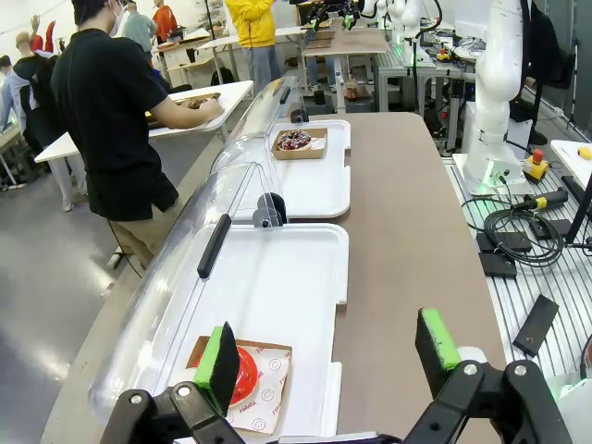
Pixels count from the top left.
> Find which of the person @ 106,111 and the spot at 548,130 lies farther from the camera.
The spot at 548,130.
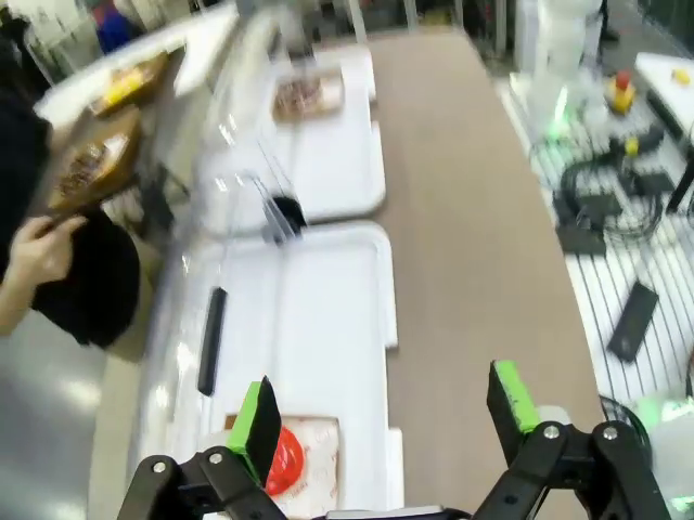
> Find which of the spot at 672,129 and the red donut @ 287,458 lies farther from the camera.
The spot at 672,129.
